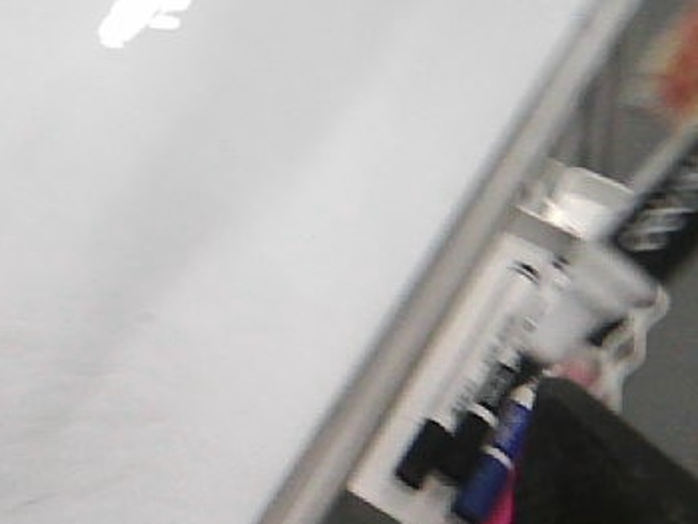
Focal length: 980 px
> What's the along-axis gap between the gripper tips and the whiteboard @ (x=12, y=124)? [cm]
17.4 centimeters.
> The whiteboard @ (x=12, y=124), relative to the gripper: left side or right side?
Left.
